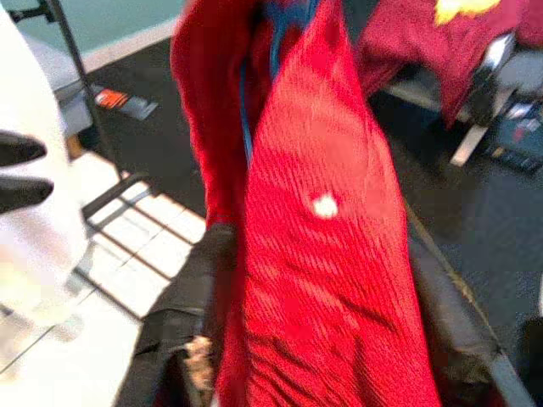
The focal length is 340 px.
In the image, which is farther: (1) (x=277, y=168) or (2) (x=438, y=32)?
(2) (x=438, y=32)

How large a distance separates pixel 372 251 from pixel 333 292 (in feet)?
0.040

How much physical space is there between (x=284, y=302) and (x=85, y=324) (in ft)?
2.976

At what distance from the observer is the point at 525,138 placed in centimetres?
126.2

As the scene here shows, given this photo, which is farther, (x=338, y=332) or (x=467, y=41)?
(x=467, y=41)

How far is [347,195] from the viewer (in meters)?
0.075

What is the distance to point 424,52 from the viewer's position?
957 mm

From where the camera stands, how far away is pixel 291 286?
76mm

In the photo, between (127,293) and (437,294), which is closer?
(437,294)

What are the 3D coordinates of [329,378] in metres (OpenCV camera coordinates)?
(0.012, 0.037, 0.071)

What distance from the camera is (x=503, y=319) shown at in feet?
2.865

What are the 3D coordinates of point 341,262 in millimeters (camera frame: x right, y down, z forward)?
(15, 13, 70)

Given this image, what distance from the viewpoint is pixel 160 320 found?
6.9 centimetres

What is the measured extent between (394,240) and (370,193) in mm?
13

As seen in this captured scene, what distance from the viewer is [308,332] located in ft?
0.240

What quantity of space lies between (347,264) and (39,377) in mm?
925

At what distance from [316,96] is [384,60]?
1.072 m

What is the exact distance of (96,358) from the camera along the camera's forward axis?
0.774 m

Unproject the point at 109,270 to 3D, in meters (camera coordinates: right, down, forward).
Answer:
(-0.427, 0.182, 0.909)

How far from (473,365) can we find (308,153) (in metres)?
0.052

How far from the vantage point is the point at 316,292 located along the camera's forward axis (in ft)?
0.240
